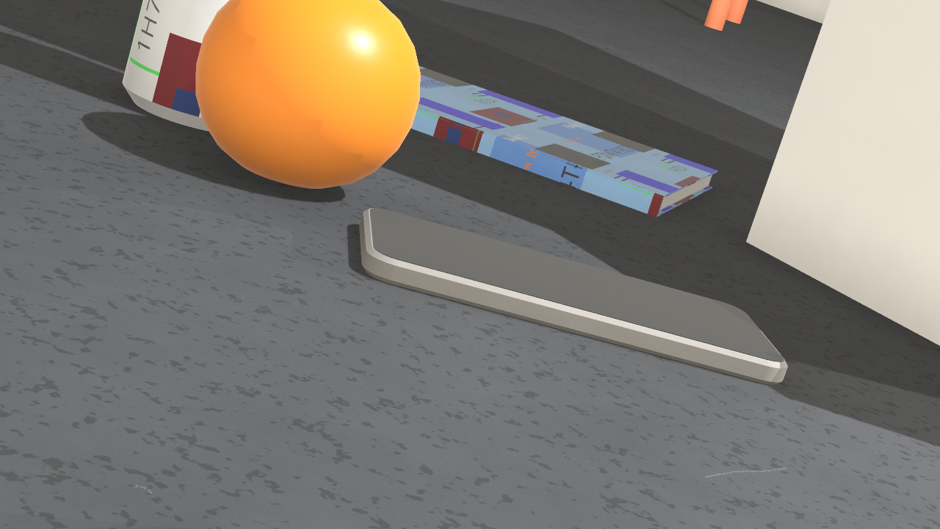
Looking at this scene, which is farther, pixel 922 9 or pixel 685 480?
pixel 922 9

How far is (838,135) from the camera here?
0.75 meters

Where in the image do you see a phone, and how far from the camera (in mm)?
(565, 295), 542 mm

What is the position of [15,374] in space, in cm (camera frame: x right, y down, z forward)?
(-9.9, 2.4, 35.9)

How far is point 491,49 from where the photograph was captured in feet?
4.15

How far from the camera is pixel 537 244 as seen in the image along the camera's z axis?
2.117ft

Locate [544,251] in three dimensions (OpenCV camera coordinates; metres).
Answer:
(0.029, -0.005, 0.636)

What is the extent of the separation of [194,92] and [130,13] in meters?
0.27

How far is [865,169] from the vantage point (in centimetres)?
73.4

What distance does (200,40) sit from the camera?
2.122ft

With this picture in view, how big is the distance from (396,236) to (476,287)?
1.63 inches

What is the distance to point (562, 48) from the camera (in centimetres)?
144.1

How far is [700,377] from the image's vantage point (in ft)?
1.73

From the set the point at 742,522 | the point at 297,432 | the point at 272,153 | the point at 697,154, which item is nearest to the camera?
the point at 297,432

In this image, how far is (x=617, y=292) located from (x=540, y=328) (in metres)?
0.05

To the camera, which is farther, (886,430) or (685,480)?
(886,430)

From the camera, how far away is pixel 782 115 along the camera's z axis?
145.7cm

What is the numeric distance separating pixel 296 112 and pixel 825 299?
0.865 feet
